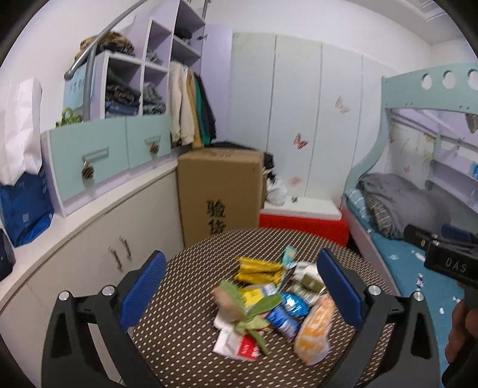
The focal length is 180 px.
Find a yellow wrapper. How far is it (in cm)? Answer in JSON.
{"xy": [249, 266], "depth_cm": 34.4}
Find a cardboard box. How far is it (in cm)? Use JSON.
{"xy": [220, 182], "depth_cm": 92.5}
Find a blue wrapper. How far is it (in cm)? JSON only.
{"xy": [286, 325], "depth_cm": 23.8}
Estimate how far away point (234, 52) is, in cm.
119.6
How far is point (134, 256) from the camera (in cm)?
66.1
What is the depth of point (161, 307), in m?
0.287
